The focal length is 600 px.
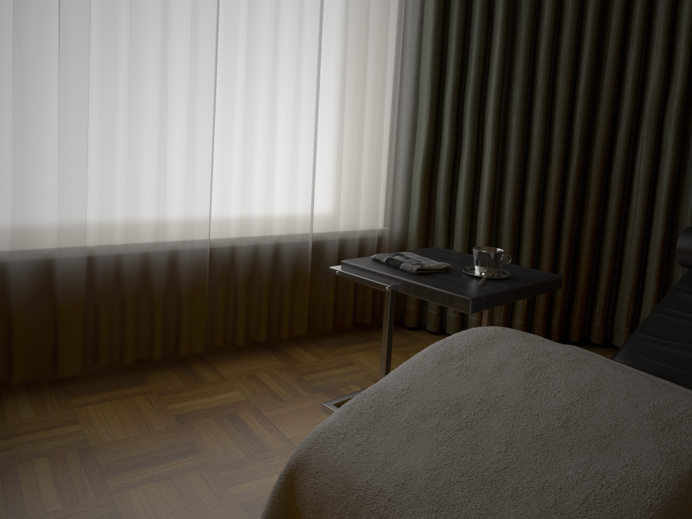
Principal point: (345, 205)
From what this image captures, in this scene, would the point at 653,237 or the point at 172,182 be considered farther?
the point at 653,237

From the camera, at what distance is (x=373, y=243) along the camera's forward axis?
2760 mm

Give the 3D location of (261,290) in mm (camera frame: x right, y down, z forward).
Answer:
(-350, 354, 2482)

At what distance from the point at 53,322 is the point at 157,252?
416mm

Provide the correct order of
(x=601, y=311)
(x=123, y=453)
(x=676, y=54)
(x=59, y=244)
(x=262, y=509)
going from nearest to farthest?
1. (x=262, y=509)
2. (x=123, y=453)
3. (x=59, y=244)
4. (x=676, y=54)
5. (x=601, y=311)

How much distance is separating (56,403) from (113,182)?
0.76m

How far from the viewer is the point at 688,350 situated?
1640 millimetres

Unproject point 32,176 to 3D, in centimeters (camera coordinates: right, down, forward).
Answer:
(-103, -10, 196)

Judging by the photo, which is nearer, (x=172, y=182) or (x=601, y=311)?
(x=172, y=182)

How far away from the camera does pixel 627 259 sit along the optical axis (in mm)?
2701

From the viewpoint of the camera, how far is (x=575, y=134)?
2637mm

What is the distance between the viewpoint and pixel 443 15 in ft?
8.82

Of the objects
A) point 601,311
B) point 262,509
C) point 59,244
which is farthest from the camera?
point 601,311

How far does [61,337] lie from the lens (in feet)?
6.74

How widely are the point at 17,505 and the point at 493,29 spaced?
2397 mm

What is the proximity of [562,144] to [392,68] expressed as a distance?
831 millimetres

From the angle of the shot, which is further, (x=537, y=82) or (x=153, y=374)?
(x=537, y=82)

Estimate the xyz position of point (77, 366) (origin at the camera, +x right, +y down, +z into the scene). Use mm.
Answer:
(-943, 564, 2094)

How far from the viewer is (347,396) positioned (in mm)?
2087

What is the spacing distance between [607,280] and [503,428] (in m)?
1.94

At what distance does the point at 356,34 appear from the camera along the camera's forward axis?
8.52ft

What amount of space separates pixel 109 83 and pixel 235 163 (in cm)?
56

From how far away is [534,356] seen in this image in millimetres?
1212
